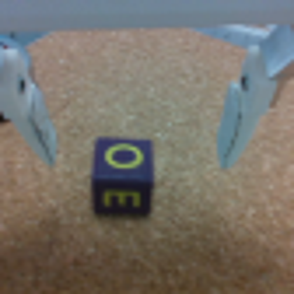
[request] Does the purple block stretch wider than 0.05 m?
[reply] Nope
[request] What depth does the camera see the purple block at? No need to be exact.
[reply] 0.21 m
